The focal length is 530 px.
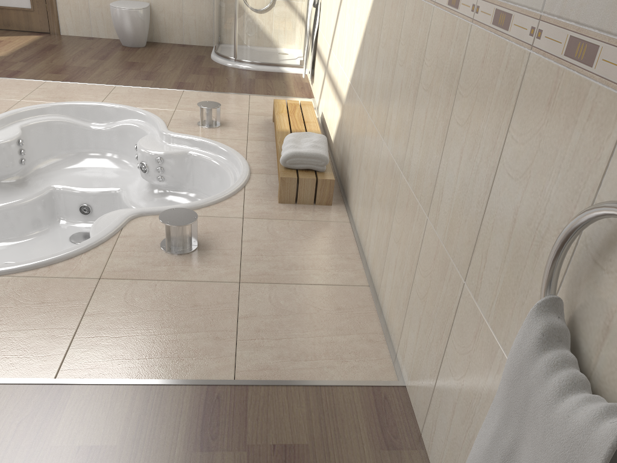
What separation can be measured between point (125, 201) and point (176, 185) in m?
0.35

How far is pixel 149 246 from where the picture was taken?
2.13 meters

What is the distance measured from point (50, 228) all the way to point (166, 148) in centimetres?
94

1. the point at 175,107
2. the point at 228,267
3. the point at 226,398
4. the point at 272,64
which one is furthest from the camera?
the point at 272,64

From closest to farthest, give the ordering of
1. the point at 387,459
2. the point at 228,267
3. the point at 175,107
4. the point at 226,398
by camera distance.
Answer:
the point at 387,459 → the point at 226,398 → the point at 228,267 → the point at 175,107

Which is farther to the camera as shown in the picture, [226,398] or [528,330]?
[226,398]

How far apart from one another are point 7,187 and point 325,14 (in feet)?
7.79

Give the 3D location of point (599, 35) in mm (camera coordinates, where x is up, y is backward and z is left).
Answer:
(280, -762, -416)

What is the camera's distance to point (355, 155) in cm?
250

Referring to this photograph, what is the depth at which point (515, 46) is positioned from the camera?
1.01 m

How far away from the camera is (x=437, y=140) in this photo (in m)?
1.41

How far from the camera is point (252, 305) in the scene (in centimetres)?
187

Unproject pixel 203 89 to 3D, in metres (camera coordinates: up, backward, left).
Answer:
(1.10, -4.15, 0.81)

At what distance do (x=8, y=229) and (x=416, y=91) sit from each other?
2.66 meters

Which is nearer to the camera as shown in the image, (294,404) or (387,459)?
(387,459)

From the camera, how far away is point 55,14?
5268mm

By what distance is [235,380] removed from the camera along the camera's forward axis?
155 cm

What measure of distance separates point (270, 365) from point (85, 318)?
0.63 m

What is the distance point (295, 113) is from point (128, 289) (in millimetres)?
1858

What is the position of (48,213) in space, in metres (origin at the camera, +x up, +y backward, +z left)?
(0.12, -3.36, 1.63)

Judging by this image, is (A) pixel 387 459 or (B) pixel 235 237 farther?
(B) pixel 235 237

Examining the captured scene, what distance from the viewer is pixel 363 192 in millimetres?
2296

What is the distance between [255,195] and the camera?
262cm
